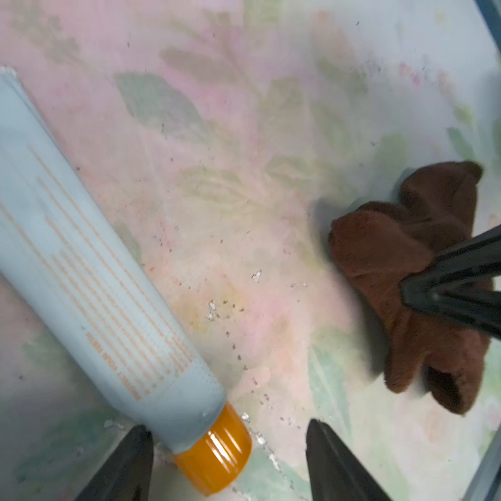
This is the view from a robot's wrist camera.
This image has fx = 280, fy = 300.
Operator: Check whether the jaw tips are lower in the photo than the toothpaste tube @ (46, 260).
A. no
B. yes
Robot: B. yes
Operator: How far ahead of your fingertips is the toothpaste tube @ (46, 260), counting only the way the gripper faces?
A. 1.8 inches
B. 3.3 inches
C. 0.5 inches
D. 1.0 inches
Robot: D. 1.0 inches
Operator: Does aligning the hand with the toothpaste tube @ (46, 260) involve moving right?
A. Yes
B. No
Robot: B. No
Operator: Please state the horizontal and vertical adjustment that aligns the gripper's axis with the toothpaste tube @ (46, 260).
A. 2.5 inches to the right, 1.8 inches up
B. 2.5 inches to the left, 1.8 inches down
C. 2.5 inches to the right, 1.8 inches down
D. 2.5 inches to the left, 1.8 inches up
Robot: D. 2.5 inches to the left, 1.8 inches up
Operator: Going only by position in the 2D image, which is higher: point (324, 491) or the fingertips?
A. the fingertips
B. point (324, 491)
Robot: A. the fingertips
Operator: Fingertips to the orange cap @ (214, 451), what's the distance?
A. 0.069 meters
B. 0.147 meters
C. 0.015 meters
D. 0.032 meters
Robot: C. 0.015 meters
